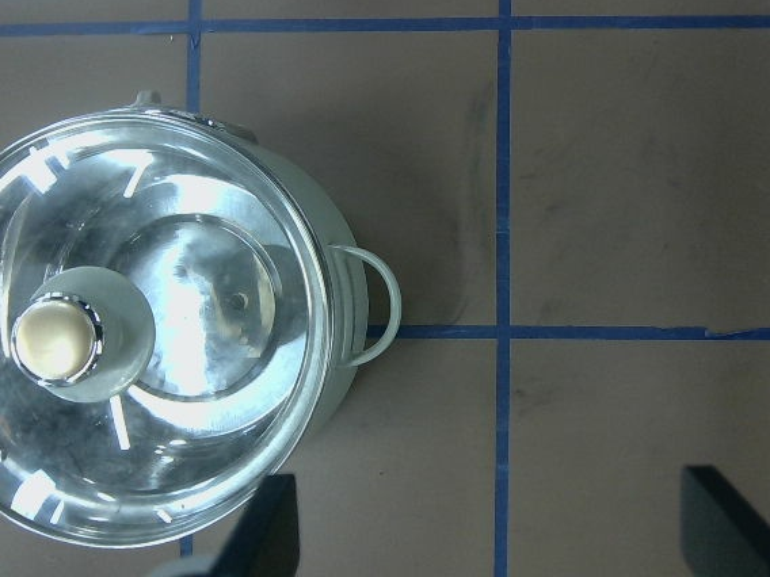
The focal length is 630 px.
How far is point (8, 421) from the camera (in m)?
0.372
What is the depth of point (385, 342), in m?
0.381
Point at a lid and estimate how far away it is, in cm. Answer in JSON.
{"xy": [143, 191], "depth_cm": 42.9}
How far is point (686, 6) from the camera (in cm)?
47.6
